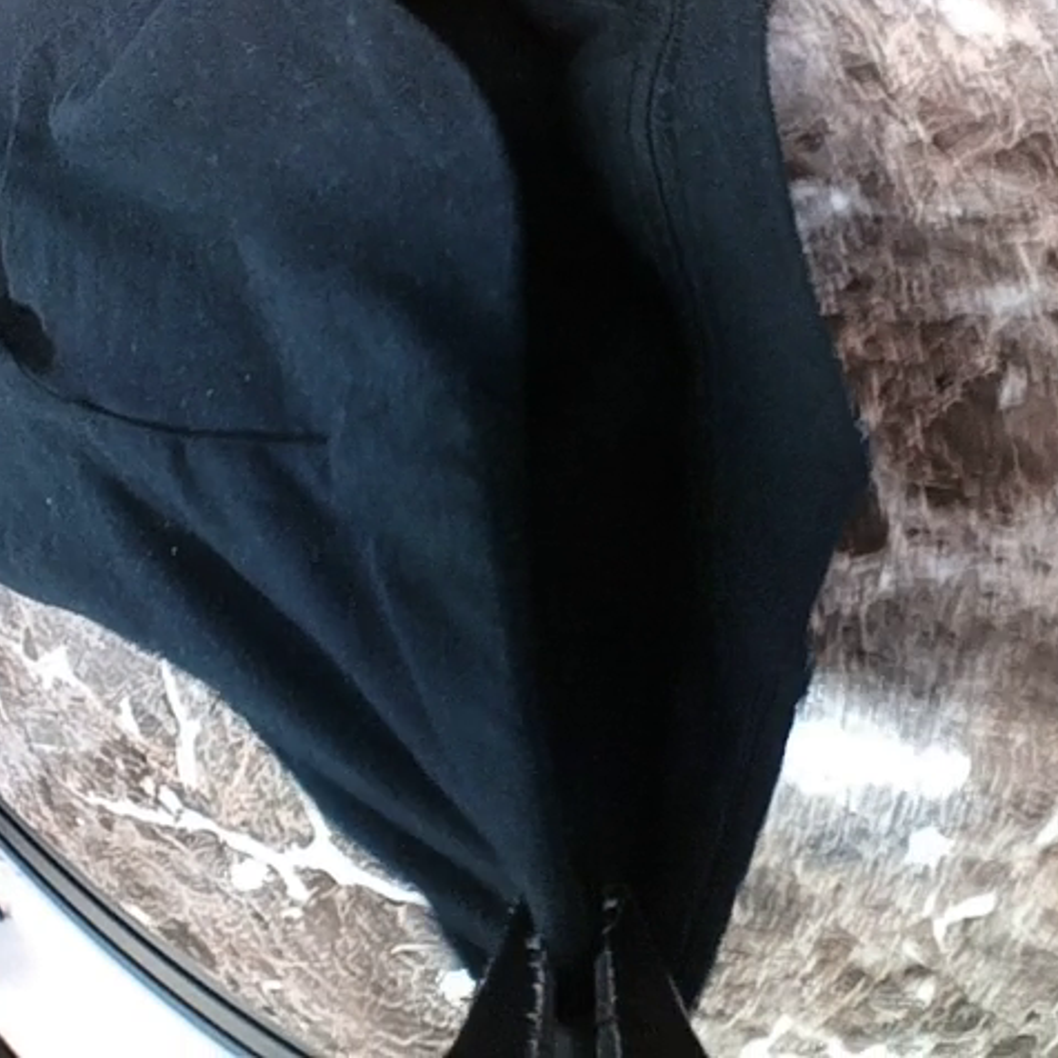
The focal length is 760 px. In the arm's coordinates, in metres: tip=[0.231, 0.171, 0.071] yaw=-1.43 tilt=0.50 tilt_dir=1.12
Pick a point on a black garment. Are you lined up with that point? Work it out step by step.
Black garment: pixel (354, 345)
Spot straight below the gripper: (703, 733)
Gap right in the picture ≈ -0.071 m
Gap up in the picture ≈ 0.079 m
Picture right, in the arm's axes = (cos(yaw), sin(yaw)) = (cos(-1.43), sin(-1.43)) = (0.140, -0.990)
Picture up, in the arm's axes = (-sin(yaw), cos(yaw)) = (0.990, 0.140)
Move = gap right · picture right + gap up · picture up = -0.071 · (0.140, -0.990) + 0.079 · (0.990, 0.140) = (0.068, 0.081) m
Goal = tip + move = (0.231, 0.171) + (0.068, 0.081) = (0.299, 0.252) m
Distance to move = √(0.068² + 0.081²) = 0.106 m
Lined up (within 0.02 m)? 0.106 ≥ 0.02, so no
